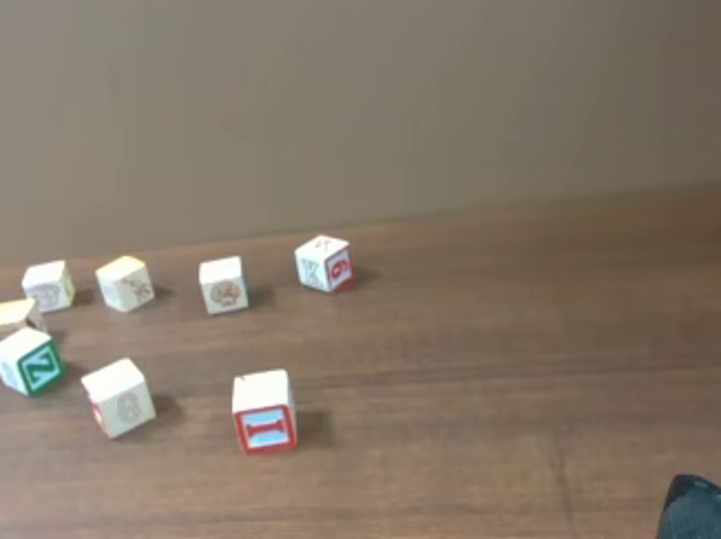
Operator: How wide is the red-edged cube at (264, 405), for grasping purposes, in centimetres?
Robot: The red-edged cube at (264, 405) measures 3.0 centimetres across.
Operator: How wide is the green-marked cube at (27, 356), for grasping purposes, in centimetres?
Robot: The green-marked cube at (27, 356) measures 4.0 centimetres across.
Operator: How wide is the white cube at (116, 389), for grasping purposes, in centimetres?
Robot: The white cube at (116, 389) measures 3.0 centimetres across.
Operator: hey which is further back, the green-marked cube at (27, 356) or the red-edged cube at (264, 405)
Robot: Of the green-marked cube at (27, 356) and the red-edged cube at (264, 405), the one with the larger depth is the green-marked cube.
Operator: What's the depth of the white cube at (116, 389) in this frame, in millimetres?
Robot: From where the picture was taken, the white cube at (116, 389) is about 409 millimetres away.
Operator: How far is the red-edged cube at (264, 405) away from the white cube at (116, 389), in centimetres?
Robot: The red-edged cube at (264, 405) and the white cube at (116, 389) sit about 9.4 centimetres from each other.
